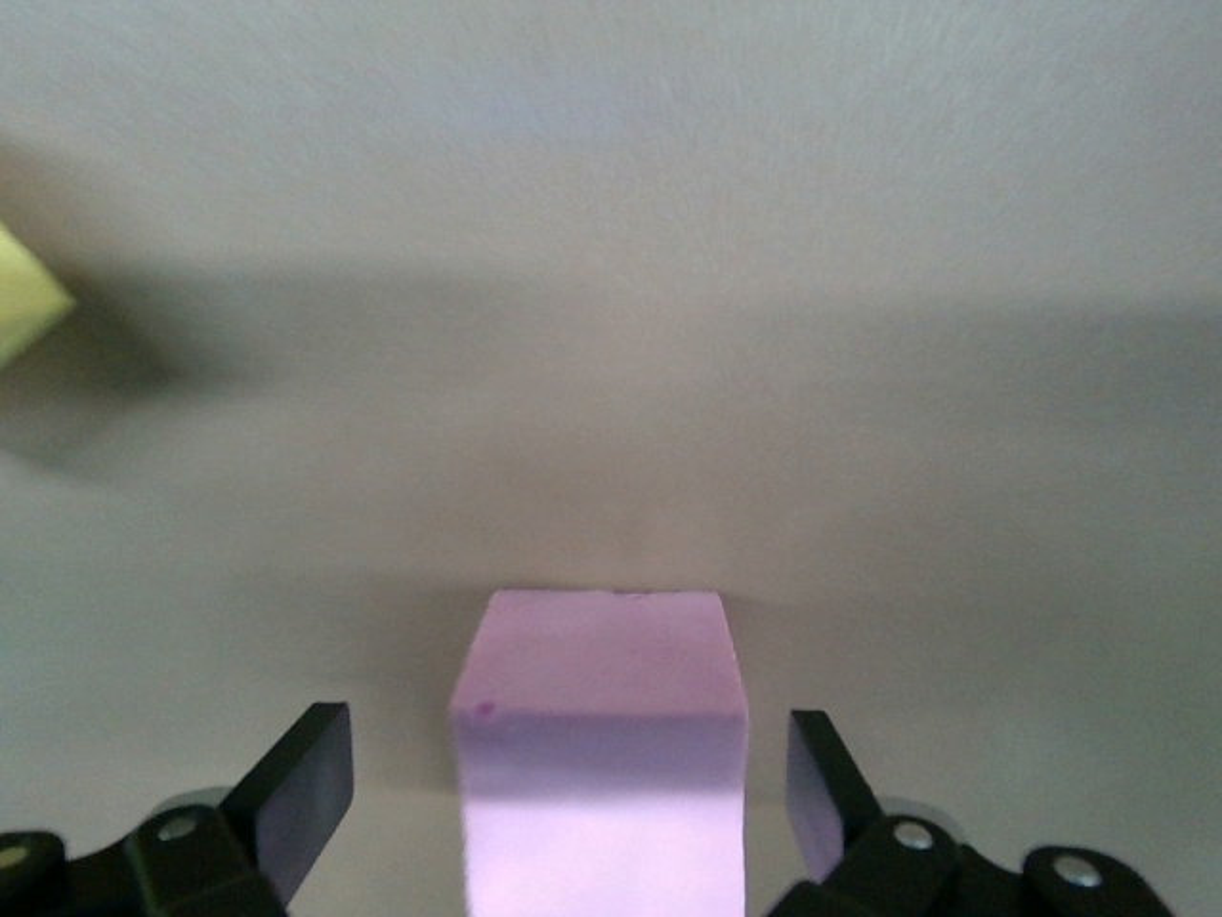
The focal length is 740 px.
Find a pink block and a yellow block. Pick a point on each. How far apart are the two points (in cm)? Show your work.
Pink block: at (600, 702), depth ≈ 15.5 cm
Yellow block: at (35, 300), depth ≈ 17.1 cm
Gap in the image plane ≈ 15.9 cm
Depth gap = 17.1 − 15.5 = 1.6 cm
Straight-line distance = √(gap in the image plane² + depth gap²) = √(15.9² + 1.6²) = 16.0 cm
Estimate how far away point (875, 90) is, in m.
0.157
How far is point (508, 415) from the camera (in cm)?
18.8
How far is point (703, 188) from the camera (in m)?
0.166
